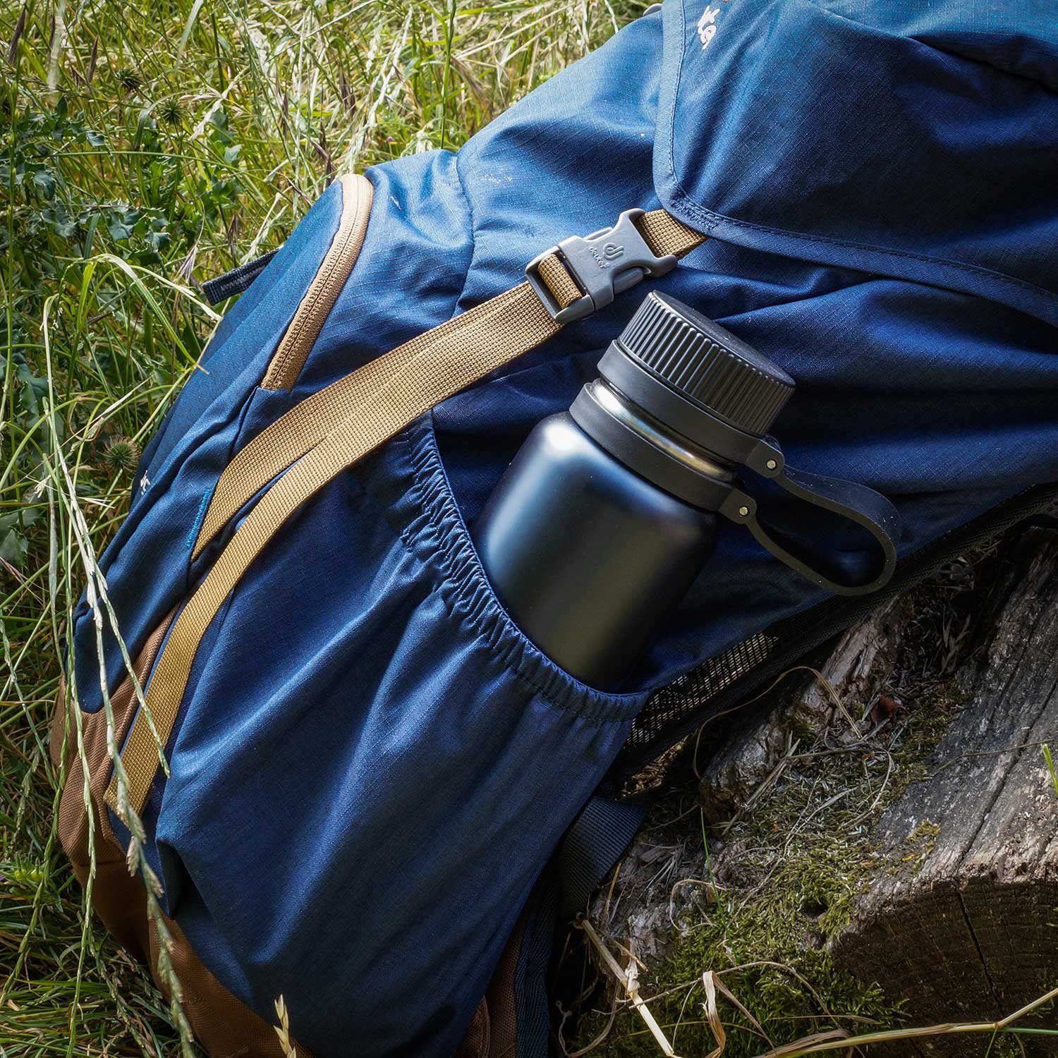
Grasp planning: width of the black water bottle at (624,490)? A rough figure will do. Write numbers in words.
Seven centimetres
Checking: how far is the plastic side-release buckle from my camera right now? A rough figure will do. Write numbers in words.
Fifty-three centimetres
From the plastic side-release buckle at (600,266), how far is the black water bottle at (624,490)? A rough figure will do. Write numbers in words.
Eight centimetres
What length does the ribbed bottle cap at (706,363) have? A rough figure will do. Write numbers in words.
Six centimetres
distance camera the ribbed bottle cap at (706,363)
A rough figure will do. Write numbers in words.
Fifty centimetres
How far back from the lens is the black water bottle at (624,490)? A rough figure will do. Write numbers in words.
Fifty-one centimetres
